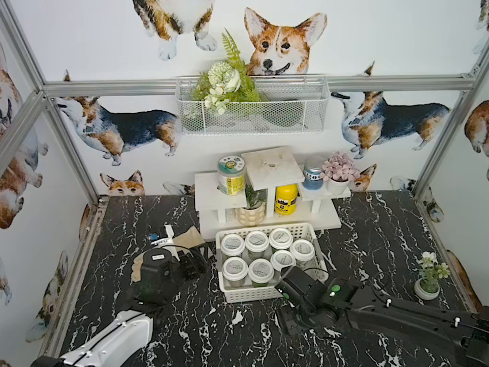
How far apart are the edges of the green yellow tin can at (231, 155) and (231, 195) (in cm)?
11.6
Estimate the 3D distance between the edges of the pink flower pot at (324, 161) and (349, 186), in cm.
9.9
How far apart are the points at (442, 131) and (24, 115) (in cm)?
120.0
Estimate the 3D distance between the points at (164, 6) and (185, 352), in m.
0.85
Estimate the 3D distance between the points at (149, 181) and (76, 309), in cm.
49.6
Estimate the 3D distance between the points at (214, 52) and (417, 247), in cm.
84.8
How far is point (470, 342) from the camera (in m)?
0.45
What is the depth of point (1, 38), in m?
0.80
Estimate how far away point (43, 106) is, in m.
0.93
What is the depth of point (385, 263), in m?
1.05
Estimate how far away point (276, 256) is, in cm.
97.7
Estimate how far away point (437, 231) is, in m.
1.19
